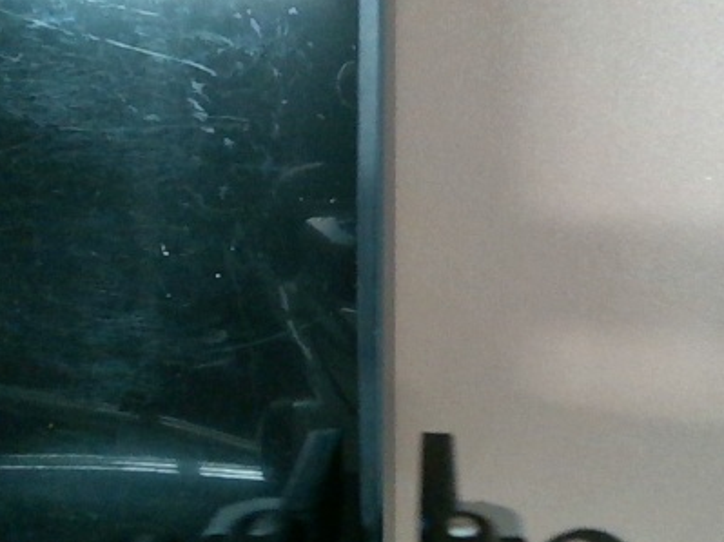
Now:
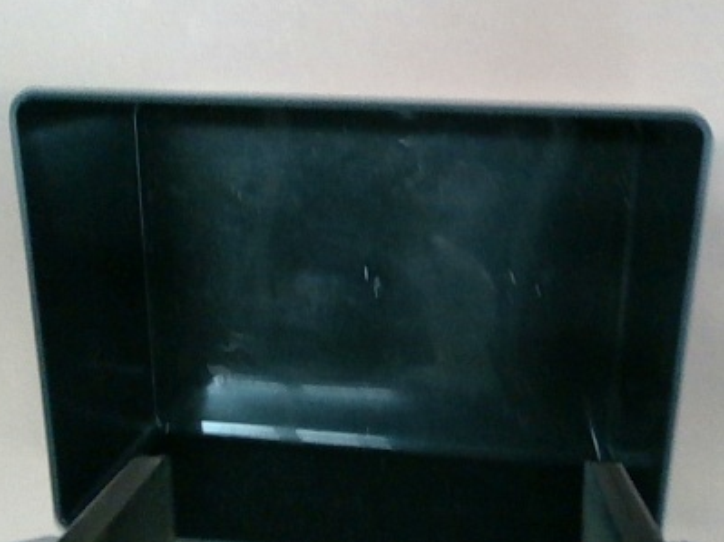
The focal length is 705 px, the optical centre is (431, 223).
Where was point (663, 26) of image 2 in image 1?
out of view
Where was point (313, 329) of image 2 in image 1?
out of view
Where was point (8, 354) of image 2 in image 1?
out of view
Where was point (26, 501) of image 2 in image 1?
out of view
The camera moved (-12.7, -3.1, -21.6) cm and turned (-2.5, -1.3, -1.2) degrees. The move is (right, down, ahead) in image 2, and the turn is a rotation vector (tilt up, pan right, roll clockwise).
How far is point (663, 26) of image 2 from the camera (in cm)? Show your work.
Match in image 1: out of view, so can't triangulate
Depth by eye ≈ 39.1 cm
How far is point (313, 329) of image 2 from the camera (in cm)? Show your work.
Match in image 1: out of view, so can't triangulate
Depth by eye ≈ 44.5 cm
